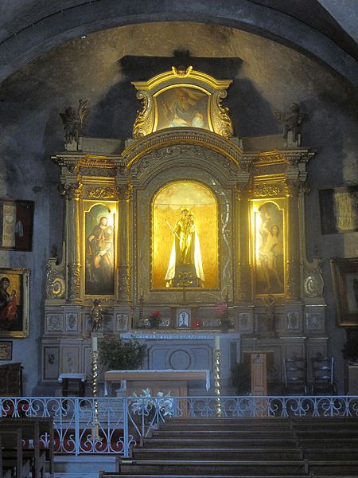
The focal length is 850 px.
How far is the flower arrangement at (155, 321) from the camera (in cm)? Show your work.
Endpoints: (154, 311), (154, 328)
True size ≈ 36.0 cm
Size in pixels = 328 - 311 = 17 px
Depth = focal length × true size / size in pixels = 850 × 36.0 / 17 = 1800.0 cm
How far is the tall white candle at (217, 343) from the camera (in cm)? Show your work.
Endpoints: (217, 335), (217, 350)
True size ≈ 23.0 cm
Size in pixels = 350 - 335 = 15 px
Depth = focal length × true size / size in pixels = 850 × 23.0 / 15 = 1303.3 cm
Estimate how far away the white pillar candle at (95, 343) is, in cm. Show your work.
Endpoints: (94, 336), (94, 351)
True size ≈ 23.1 cm
Size in pixels = 351 - 336 = 15 px
Depth = focal length × true size / size in pixels = 850 × 23.1 / 15 = 1309.0 cm
